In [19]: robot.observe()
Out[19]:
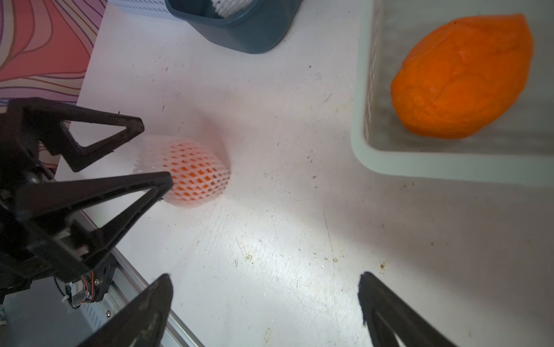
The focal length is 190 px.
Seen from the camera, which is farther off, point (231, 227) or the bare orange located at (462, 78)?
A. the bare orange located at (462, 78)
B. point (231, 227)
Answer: B.
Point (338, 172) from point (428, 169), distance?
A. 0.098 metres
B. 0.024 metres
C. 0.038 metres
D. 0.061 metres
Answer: A.
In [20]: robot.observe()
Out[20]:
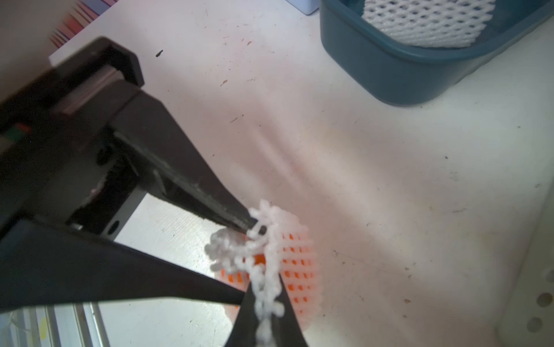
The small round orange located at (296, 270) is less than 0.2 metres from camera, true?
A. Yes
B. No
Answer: A.
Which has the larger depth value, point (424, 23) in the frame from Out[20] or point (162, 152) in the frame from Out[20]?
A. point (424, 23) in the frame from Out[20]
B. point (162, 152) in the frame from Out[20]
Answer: A.
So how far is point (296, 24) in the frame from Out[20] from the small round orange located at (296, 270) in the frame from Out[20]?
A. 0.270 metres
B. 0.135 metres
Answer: A.
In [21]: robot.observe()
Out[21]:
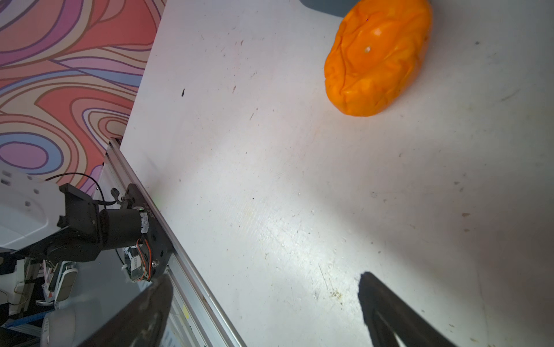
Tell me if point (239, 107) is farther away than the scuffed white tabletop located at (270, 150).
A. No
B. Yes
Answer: B.
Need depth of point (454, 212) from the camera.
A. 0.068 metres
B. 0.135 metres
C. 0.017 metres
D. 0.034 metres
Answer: B.
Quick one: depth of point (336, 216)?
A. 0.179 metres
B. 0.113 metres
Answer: A.
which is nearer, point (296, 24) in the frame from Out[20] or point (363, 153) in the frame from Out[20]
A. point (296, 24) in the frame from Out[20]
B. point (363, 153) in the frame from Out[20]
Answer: B.
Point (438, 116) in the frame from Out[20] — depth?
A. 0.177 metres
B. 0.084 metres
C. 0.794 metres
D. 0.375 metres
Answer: A.
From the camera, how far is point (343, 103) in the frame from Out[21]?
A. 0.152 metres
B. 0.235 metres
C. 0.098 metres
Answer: A.
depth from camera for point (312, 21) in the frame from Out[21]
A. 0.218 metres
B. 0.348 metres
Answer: A.
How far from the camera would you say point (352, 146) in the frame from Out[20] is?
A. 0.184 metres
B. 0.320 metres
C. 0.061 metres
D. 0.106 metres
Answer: A.
